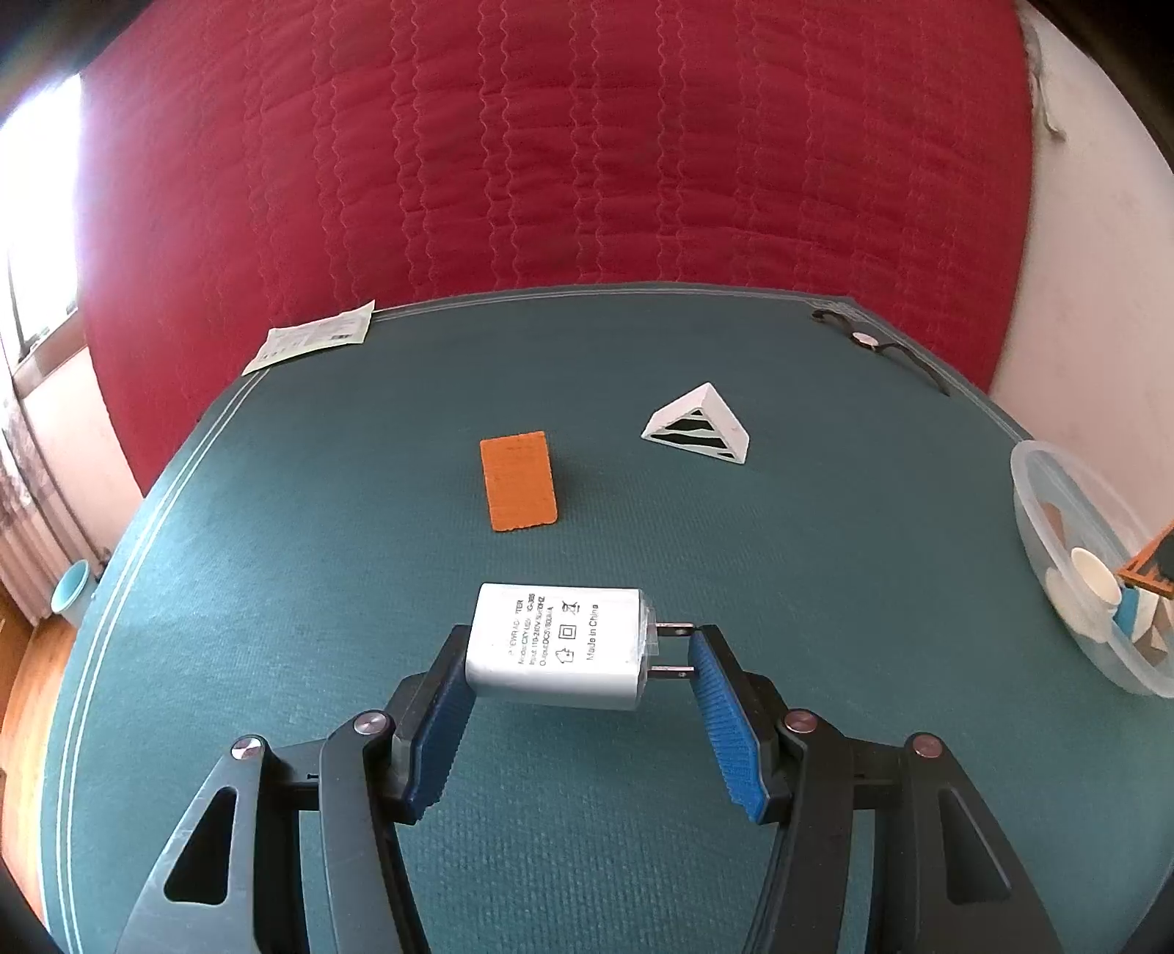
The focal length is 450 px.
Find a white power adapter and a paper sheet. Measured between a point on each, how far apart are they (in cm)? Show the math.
White power adapter: pixel (577, 647), depth ~ 10.1 cm
Paper sheet: pixel (344, 329), depth ~ 38.5 cm
Gap in the image plane ~ 33.1 cm
Depth gap = 38.5 - 10.1 = 28.4 cm
Distance = sqrt(gap in the image plane**2 + depth gap**2) = sqrt(33.1**2 + 28.4**2) = 43.6 cm
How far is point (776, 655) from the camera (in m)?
0.149
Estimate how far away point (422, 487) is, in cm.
21.6
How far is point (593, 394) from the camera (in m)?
0.281
